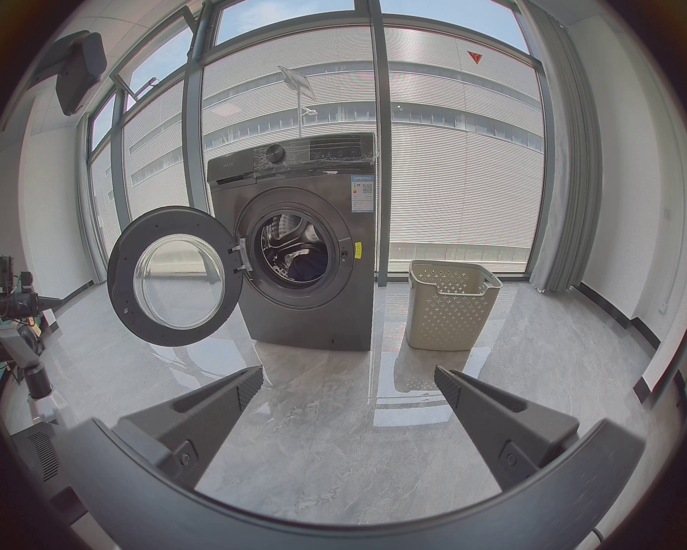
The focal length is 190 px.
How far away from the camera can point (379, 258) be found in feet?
4.210

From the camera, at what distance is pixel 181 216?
1.392ft

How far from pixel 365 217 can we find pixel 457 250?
1161 millimetres

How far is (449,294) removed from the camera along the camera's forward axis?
63.7 cm

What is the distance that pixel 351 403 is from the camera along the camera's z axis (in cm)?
57.8

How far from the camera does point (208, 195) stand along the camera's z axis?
51.25 inches

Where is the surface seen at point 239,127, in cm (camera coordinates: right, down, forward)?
(-78.8, -111.0, 105.4)

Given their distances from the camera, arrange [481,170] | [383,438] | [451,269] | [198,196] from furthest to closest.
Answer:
1. [198,196]
2. [481,170]
3. [451,269]
4. [383,438]

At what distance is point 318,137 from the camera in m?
0.461

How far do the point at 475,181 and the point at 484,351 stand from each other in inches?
44.35

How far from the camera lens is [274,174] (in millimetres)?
509

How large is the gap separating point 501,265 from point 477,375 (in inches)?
49.52

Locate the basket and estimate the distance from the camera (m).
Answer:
(450, 304), 0.656 m

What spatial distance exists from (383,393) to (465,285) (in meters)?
0.649

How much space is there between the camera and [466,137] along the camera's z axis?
938 mm

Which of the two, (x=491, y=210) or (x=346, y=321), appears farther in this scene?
(x=491, y=210)

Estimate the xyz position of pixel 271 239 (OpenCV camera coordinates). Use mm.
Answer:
(-265, -127, 650)

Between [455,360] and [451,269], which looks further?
[451,269]

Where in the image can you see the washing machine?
(300, 242)
